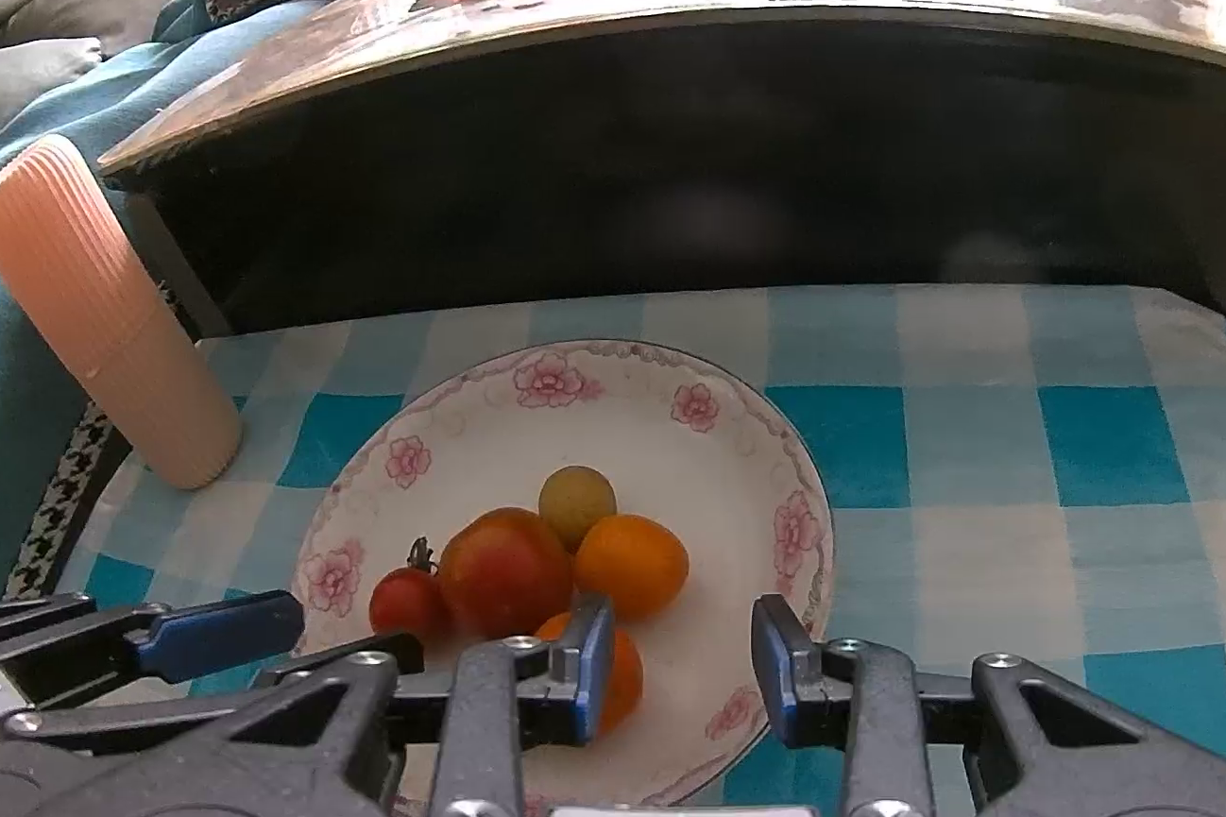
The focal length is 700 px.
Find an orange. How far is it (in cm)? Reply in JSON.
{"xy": [630, 560], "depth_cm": 20.7}
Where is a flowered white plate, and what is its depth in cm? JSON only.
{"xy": [693, 450], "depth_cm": 25.5}
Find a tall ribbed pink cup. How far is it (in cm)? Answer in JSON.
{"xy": [137, 331], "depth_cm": 23.9}
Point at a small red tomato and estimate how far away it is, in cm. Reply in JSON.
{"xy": [404, 599], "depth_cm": 21.5}
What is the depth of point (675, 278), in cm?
31.2
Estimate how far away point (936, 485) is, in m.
0.242
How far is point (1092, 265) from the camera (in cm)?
26.8
